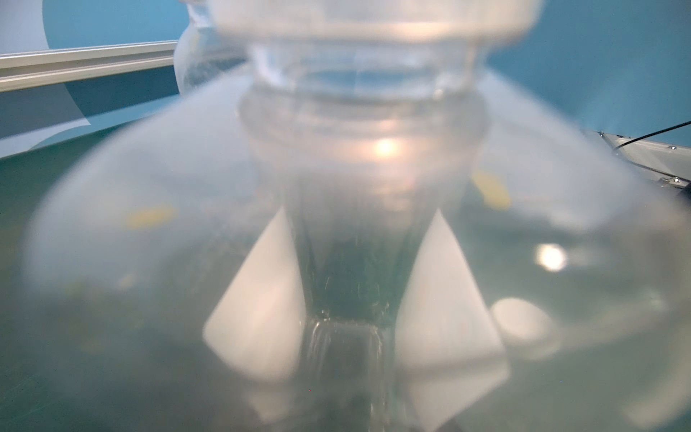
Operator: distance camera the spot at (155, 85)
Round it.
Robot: 16 in.
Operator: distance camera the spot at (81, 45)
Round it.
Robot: 14 in.
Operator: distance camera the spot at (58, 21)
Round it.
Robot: 13 in.
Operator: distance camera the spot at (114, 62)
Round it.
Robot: 14 in.
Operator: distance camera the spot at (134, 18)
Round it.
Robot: 15 in.
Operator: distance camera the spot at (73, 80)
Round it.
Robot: 13 in.
